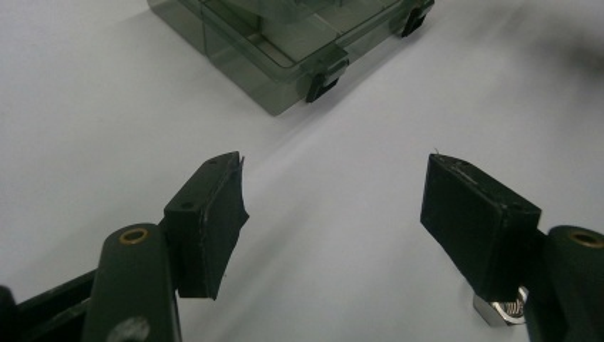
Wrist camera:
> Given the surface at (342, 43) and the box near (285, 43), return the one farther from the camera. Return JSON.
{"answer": "box near (285, 43)"}
